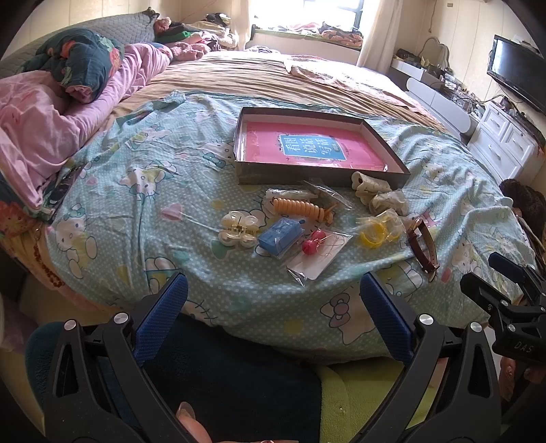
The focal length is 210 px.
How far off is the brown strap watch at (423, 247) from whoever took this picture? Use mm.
248mm
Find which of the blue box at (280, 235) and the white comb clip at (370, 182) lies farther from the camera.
The white comb clip
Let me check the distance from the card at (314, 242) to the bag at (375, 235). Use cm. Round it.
9cm
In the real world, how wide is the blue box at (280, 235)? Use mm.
31mm
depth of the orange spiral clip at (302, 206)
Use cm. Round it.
25cm
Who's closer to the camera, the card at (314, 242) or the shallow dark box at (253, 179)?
The card
